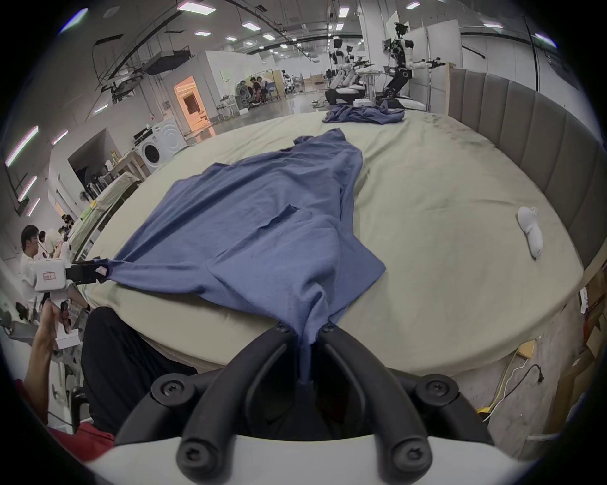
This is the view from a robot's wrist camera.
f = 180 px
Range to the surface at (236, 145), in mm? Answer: Somewhere near 650 millimetres.
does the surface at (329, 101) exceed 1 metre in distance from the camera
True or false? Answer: true
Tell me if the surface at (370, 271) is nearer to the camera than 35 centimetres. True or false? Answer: true
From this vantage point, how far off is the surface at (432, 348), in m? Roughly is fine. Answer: I'd say 0.13 metres.
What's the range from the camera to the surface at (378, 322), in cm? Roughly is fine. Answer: I'd say 17 centimetres.
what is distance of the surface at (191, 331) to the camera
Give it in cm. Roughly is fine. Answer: Roughly 19 centimetres from the viewpoint.
